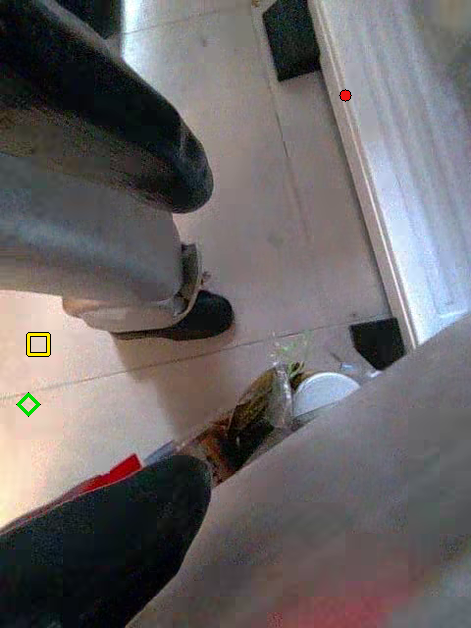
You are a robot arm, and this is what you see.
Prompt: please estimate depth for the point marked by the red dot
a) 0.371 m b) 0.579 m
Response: b

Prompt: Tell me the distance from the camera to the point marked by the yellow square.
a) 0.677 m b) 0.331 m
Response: a

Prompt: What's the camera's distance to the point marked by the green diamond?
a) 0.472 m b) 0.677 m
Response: b

